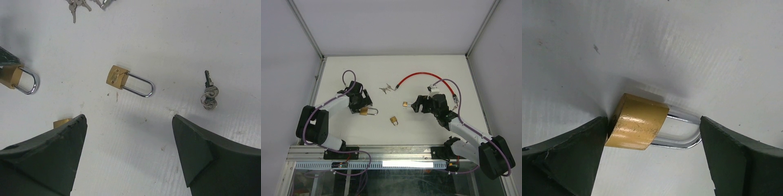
[request] how far left or right do the fingers have to go to be in line with the large brass padlock at x=638, y=123
Measure in cm. Format: JSON Count right as positive.
[reply] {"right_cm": -1.2}
